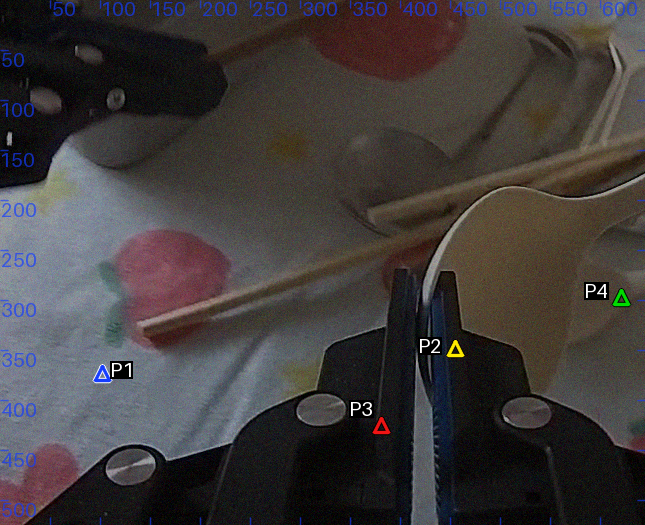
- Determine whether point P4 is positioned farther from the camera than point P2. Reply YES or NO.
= YES
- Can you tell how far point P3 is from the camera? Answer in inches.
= 3.4
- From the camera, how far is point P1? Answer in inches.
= 8.1
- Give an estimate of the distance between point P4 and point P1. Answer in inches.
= 7.3
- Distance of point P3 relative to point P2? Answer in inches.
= 0.8
